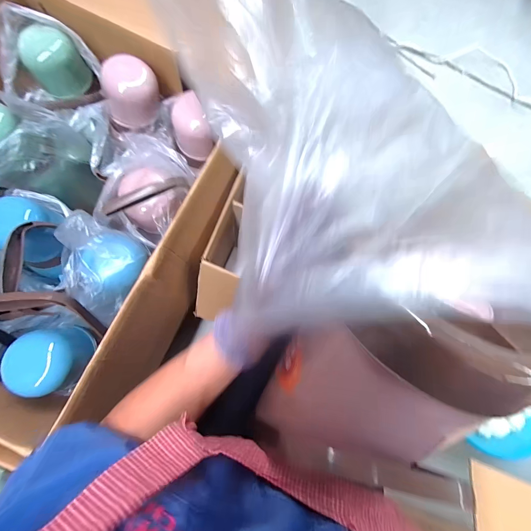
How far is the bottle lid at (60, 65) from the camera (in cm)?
53.1
